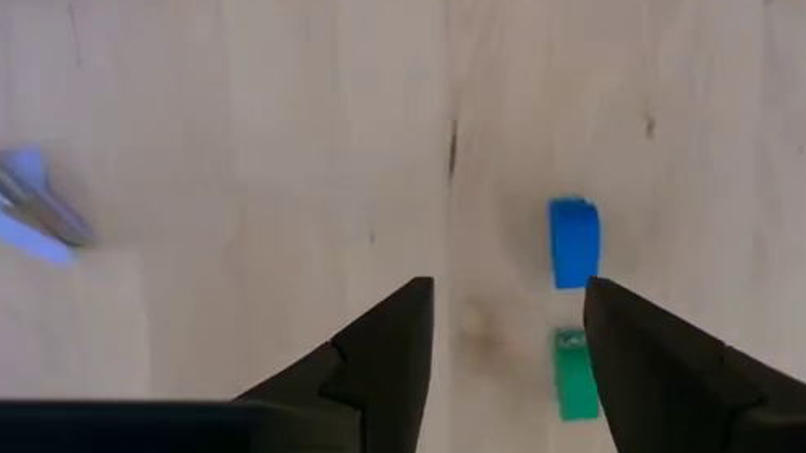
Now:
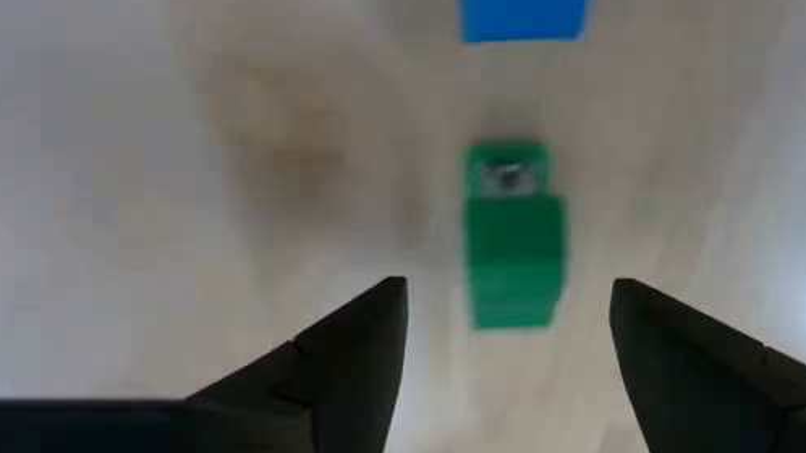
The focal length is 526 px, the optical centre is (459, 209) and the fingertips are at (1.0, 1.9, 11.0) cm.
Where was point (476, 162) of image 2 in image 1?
[558, 339]
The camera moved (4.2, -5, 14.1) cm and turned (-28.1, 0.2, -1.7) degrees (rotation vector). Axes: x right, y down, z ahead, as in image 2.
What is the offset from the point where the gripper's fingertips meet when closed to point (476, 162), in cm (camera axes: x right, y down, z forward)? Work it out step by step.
Same point in image 1: (558, 339)
Lens distortion: small
With the camera's turn undone = (558, 339) rotated by (28.1, -0.2, 1.7) degrees = (556, 79)
Shift in y = 79 − 162 = -83 px
Pixels from centre = 79 − 209 = -130 px
Depth = (focal length × move down − pixels from centre × move ahead) / shift = (526 × (-5) − (-130) × 14.1) / (-83) = (-2630 − (-1833)) / (-83) = -797 / (-83) = 9.6 cm
Right of the camera = (x − centre x) × depth / focal length = (476 − 459) × 9.6 / 526 = 0.3 cm
Down from the camera = (y − centre y) × depth / focal length = (162 − 209) × 9.6 / 526 = -0.9 cm
From the fingertips = (right, down, depth) − fingertips = (0.3, -0.9, 9.6) − (1.0, 1.9, 11.0) = (-0.7, -2.8, -1.4) cm
Between the fingers? no
